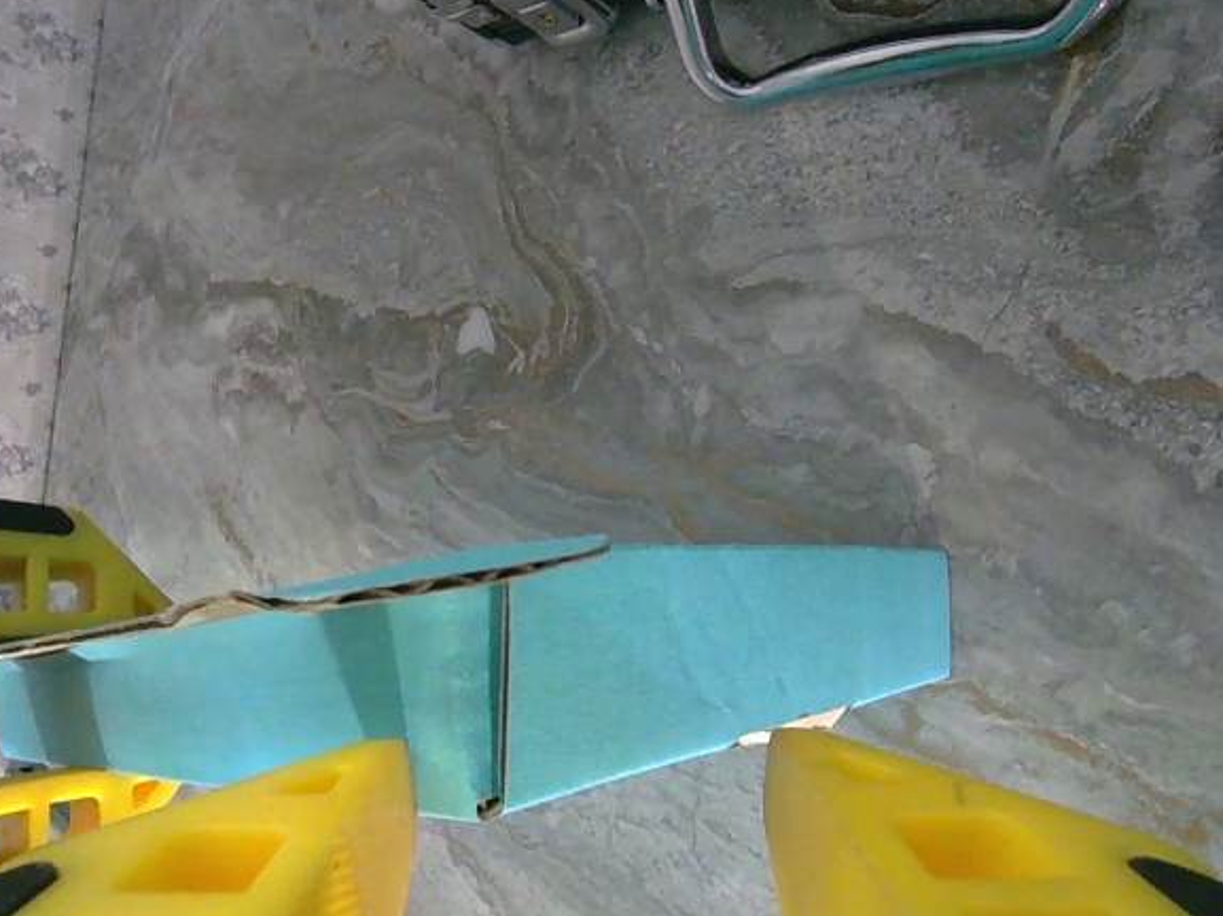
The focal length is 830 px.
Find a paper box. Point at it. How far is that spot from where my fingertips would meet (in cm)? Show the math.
Where the fingertips would meet: pixel (590, 774), depth ≈ 9.3 cm
Paper box: pixel (547, 671), depth ≈ 11.3 cm
Forward = object depth − fingertip depth = 11.3 − 9.3 = 2.0 cm
Right of the fingertips ≈ -0.6 cm
Down from the fingertips ≈ -0.7 cm
Straight-line distance = √(forward² + right² + down²) = √(2.0² + (-0.6)² + (-0.7)²) = 2.2 cm
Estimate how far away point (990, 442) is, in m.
0.177
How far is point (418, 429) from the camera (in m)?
0.320
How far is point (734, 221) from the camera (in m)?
0.228
